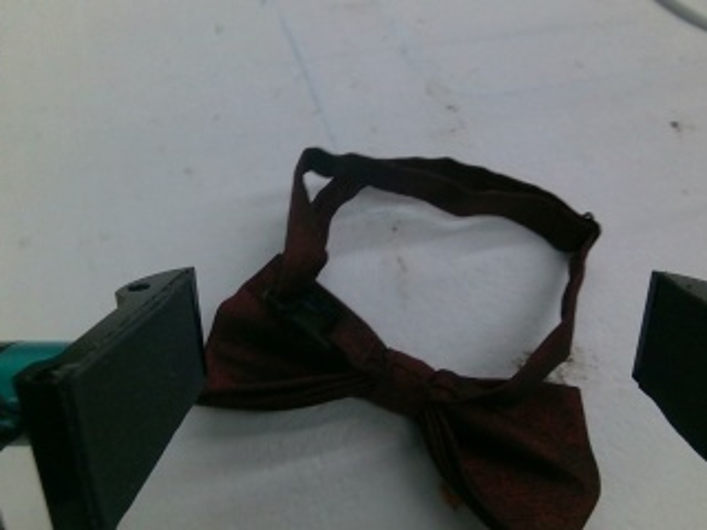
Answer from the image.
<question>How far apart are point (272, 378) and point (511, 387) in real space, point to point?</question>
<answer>71 millimeters.</answer>
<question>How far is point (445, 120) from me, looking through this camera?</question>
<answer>218 millimeters.</answer>
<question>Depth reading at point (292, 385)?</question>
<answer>145 millimeters.</answer>
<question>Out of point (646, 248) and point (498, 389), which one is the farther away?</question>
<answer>Point (646, 248).</answer>
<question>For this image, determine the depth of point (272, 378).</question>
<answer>147 millimeters.</answer>
